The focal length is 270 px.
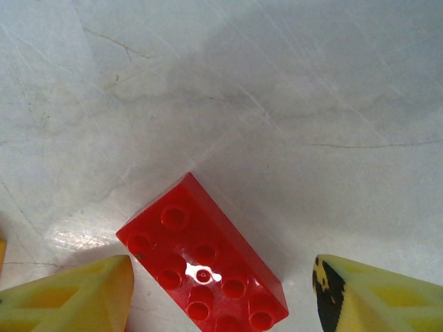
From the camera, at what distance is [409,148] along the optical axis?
0.103 meters

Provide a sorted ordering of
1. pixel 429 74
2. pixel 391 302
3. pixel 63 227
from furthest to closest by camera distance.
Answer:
pixel 63 227
pixel 429 74
pixel 391 302

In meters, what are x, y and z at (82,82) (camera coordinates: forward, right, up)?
(0.105, -0.053, 0.033)

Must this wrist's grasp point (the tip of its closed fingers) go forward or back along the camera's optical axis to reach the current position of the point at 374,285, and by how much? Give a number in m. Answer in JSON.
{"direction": "back", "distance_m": 0.024}

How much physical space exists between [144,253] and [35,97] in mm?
76

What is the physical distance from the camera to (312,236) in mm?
112

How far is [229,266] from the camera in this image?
95mm

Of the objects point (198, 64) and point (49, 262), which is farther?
point (49, 262)

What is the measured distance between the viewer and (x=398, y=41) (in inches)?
3.76

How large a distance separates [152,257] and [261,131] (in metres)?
0.061

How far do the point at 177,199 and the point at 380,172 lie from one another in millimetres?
79

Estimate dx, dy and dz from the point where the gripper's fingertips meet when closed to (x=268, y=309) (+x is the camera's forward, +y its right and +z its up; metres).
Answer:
(0.003, 0.016, -0.015)

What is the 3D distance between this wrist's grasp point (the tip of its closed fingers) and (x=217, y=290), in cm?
1.0

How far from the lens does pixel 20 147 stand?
4.43 inches

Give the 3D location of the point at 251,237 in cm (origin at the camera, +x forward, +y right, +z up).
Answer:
(11.4, 1.4, -3.0)

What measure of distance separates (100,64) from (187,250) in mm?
77

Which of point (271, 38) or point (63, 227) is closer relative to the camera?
point (271, 38)

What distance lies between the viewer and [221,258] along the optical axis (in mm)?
94

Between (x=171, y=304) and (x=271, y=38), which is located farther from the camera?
(x=171, y=304)

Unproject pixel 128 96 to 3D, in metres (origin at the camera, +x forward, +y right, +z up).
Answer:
(0.105, -0.035, 0.027)

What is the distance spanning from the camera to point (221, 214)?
109 millimetres

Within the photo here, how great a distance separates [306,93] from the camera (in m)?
0.101

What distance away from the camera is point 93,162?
0.112 metres

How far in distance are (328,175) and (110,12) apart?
10.3 cm

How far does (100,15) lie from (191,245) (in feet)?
0.296

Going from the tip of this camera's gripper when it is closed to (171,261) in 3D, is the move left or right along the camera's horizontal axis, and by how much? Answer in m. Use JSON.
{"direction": "left", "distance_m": 0.018}

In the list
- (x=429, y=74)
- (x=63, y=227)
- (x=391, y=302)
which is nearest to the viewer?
(x=391, y=302)
